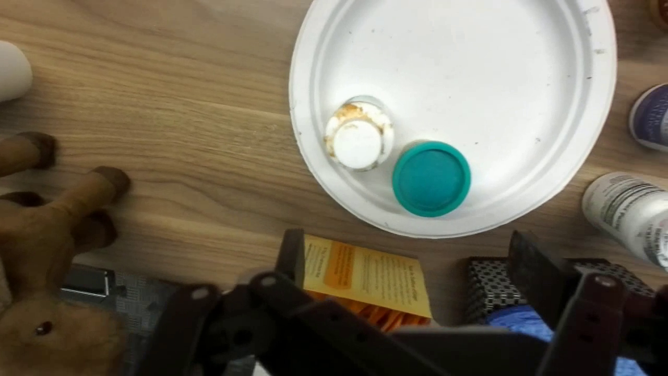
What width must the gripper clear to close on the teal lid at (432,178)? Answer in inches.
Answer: about 2.0 inches
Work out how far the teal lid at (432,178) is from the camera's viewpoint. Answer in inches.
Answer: about 10.1 inches
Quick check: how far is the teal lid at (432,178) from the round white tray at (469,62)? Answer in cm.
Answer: about 9.2 centimeters
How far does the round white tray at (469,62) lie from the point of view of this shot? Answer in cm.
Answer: about 27.7 centimeters
